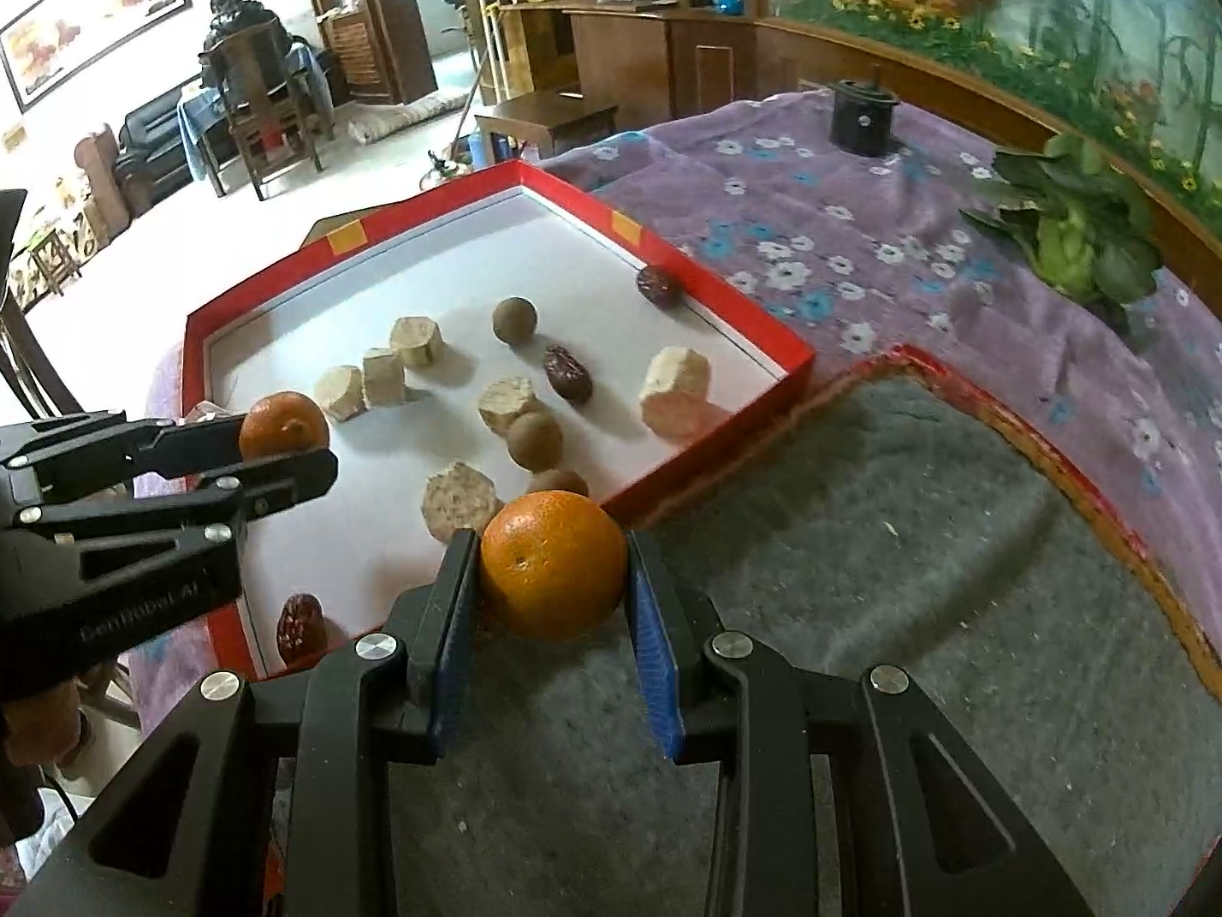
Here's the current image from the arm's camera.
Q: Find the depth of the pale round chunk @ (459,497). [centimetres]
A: It's roughly 19.0 cm from the lens.
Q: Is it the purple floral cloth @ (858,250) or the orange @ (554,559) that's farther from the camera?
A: The purple floral cloth is farther.
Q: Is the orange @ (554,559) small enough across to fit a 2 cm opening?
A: No
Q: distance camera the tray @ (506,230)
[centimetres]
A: 33.1 cm from the camera.
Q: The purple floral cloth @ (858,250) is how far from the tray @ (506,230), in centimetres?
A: The distance is about 23.2 cm.
